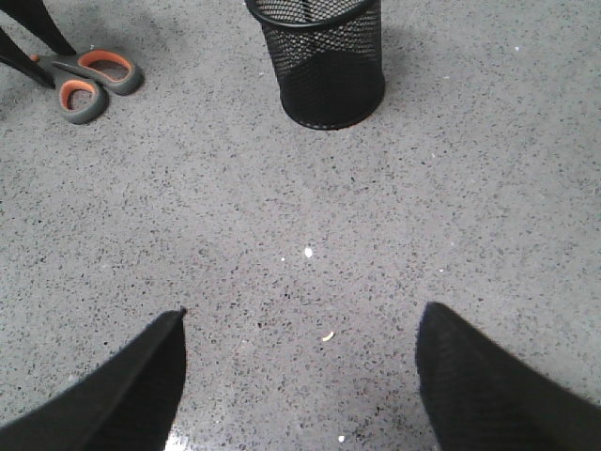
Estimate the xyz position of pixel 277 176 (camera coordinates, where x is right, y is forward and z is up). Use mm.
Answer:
(-19, 332, 29)

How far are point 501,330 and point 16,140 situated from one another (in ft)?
1.311

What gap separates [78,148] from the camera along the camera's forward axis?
0.377 m

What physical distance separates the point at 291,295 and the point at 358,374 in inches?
2.41

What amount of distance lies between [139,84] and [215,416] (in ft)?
0.939

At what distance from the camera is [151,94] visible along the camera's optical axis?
39.6 cm

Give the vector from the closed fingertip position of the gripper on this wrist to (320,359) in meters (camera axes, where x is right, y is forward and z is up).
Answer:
(0.009, 0.146, -0.050)

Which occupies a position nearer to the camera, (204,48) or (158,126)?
(158,126)

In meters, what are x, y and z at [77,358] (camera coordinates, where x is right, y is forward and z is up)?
(-0.140, 0.286, -0.088)

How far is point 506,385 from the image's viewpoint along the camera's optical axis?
0.249ft

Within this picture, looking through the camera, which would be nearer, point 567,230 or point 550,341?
point 550,341

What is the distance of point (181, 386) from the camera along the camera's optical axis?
0.346 feet

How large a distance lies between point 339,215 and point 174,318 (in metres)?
0.210

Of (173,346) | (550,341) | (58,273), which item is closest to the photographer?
(173,346)

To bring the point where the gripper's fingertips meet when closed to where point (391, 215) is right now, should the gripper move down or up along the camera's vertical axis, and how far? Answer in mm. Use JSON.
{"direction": "up", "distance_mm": 32}

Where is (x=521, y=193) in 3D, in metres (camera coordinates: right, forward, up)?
(0.138, 0.294, 0.014)

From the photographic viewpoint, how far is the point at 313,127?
13.62 inches

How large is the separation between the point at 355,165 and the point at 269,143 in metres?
0.070

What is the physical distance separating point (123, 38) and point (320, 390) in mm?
368

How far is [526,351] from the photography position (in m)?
0.248

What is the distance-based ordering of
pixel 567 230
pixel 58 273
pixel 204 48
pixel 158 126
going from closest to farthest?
pixel 567 230
pixel 58 273
pixel 158 126
pixel 204 48

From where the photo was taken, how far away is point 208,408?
259mm

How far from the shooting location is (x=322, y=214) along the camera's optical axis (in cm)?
31.0

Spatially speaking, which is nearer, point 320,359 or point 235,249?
point 320,359

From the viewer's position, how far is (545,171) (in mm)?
299

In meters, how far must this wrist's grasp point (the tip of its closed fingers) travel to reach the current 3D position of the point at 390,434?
0.153

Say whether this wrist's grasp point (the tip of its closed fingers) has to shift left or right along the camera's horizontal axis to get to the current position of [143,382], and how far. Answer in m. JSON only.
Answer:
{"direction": "left", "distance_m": 0.030}
